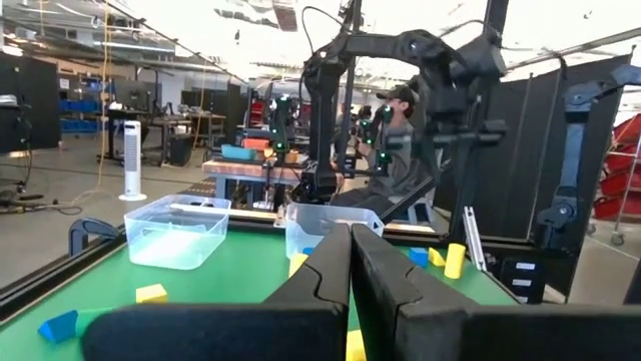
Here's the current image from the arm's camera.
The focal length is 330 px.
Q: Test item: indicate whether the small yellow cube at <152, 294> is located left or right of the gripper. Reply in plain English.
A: The small yellow cube at <152, 294> is positioned to the gripper's left.
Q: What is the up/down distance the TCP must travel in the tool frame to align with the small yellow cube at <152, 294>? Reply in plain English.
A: From the hand camera's perspective, the small yellow cube at <152, 294> is offset from the gripper centerline by 229 mm down.
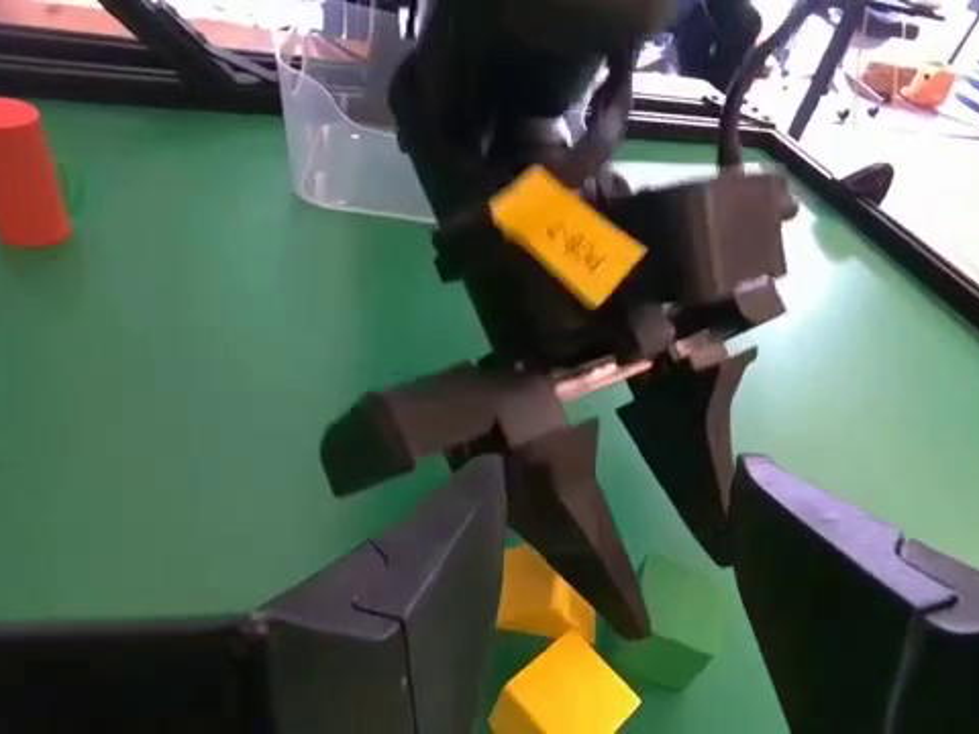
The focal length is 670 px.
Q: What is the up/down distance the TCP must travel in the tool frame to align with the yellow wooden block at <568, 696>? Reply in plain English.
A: From the hand camera's perspective, the yellow wooden block at <568, 696> is offset from the gripper centerline by 98 mm down.
